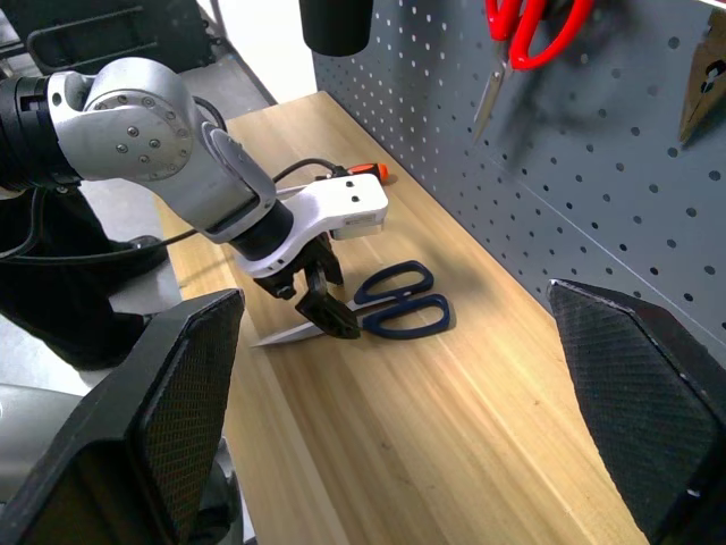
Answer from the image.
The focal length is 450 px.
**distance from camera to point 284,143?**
about 61.1 cm

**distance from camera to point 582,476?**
about 30.4 cm

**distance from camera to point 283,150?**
about 60.0 cm

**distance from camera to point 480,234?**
about 44.7 cm

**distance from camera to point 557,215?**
about 33.9 cm

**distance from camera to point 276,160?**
about 58.5 cm

